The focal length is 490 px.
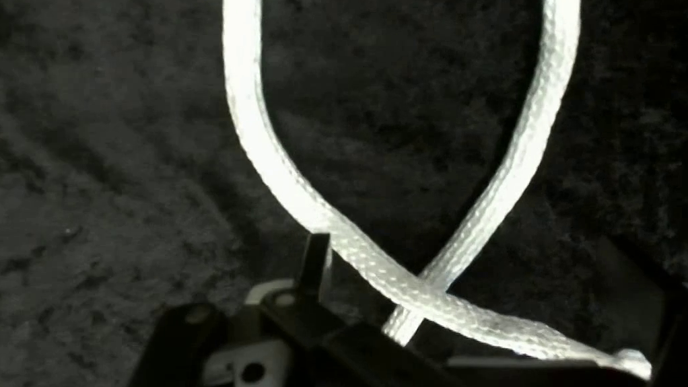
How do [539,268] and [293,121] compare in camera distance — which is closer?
[293,121]

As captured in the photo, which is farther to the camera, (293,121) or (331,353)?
(293,121)

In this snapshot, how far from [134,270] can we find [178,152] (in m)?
0.060

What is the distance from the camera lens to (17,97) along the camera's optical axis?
7.94 inches

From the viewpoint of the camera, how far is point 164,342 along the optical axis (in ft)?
0.331

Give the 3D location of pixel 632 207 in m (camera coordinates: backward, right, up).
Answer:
(-0.217, 0.130, -0.006)

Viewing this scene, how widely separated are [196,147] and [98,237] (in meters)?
0.060

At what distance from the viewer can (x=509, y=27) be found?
193mm

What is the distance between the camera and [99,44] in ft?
0.643

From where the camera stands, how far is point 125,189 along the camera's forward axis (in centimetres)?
21.5

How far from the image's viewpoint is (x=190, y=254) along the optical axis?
0.225 metres

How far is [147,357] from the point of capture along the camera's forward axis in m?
0.097

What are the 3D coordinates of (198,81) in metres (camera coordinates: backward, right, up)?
(-0.201, -0.058, 0.045)

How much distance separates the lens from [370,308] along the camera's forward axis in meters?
0.233

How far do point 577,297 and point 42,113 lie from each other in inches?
9.75

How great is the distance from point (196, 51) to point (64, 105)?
2.26 inches
